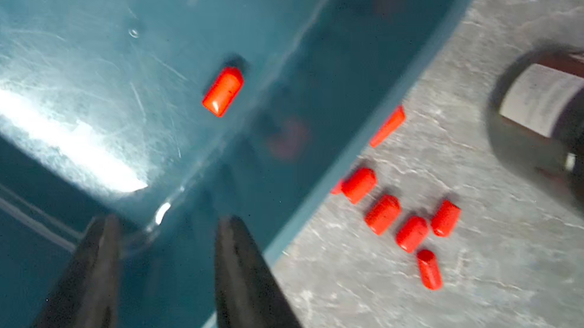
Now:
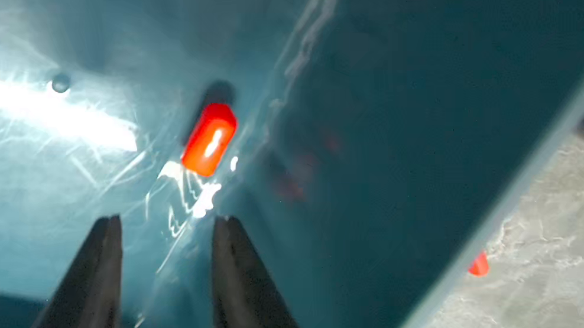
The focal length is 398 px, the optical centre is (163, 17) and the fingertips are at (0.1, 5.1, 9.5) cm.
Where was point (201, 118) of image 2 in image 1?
[219, 76]
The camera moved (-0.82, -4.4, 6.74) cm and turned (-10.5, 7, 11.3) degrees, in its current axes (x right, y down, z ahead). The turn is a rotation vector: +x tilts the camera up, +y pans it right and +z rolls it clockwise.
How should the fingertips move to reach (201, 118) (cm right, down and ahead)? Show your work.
In image 1: (219, 76)
Lens distortion: small
With the camera's turn undone = (219, 76) rotated by (10.5, -7, -11.3) degrees = (173, -4)
Disparity in y = -4 - 118 = -122 px
Pixels from centre = -4 - 17 = -21 px
Depth = (focal length * move down - pixels from centre * move ahead) / disparity = (398 * (-4.4) - (-21) * 6.74) / (-122) = (-1751.2 - (-141.54)) / (-122) = -1609.66 / (-122) = 13.2 cm
Right of the camera: about 1.3 cm
Down from the camera: about 3.1 cm
From the fingertips = (right, down, depth) - fingertips = (1.3, 3.1, 13.2) - (0.1, 5.1, 9.5) = (1.2, -2.0, 3.7) cm
Between the fingers? no
